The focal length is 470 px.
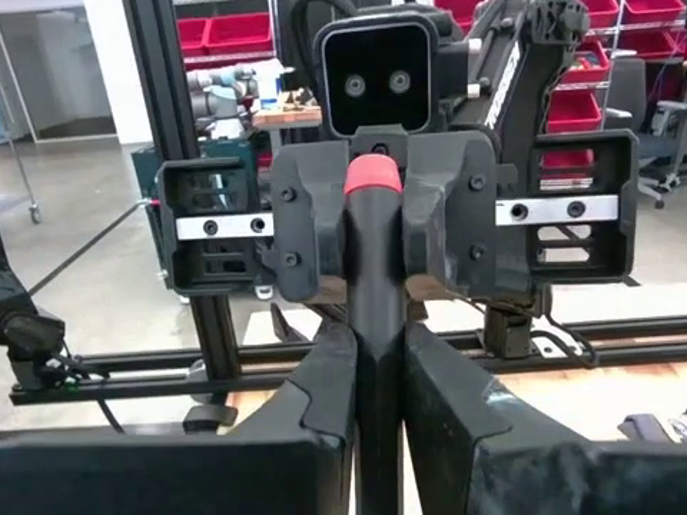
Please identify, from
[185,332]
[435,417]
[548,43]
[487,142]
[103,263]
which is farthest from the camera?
[103,263]

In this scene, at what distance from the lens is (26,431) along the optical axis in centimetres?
171.2

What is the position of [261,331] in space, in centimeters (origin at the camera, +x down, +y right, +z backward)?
(10.9, -12.2, -67.8)

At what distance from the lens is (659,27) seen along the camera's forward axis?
3.364 metres

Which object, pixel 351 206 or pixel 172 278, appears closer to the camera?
pixel 351 206

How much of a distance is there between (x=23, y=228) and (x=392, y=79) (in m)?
4.429

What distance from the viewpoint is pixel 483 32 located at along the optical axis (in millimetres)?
398

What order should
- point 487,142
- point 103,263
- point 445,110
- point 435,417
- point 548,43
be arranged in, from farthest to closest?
point 103,263
point 548,43
point 445,110
point 487,142
point 435,417

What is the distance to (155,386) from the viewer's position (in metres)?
0.572

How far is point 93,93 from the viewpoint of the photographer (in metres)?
4.865

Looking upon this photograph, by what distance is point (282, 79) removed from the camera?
2.219 m

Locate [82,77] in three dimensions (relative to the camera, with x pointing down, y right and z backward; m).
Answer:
(-1.912, -2.783, -4.813)

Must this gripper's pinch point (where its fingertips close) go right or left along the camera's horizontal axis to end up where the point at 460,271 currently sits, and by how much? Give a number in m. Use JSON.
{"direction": "right", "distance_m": 0.032}

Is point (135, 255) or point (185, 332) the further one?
point (135, 255)

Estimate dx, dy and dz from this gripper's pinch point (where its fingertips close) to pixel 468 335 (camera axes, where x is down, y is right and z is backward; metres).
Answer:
(0.084, 0.156, -0.501)

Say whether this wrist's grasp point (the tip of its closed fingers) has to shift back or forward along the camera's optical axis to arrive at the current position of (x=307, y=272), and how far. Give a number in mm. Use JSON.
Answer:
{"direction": "forward", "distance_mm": 52}

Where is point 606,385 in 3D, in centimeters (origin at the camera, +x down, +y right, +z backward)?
(14.9, 30.6, -54.1)

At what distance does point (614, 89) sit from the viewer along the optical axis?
10.658 feet

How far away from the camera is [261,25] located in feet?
11.716

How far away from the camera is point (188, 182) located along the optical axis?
0.629 ft

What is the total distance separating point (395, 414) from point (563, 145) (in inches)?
4.96

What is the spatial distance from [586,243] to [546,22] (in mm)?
325

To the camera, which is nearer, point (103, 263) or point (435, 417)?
point (435, 417)

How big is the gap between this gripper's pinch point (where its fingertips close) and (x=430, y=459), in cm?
3.4

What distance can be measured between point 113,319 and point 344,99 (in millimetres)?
2514

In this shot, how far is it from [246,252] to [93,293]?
9.319 feet

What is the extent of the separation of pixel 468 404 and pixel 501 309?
0.530m
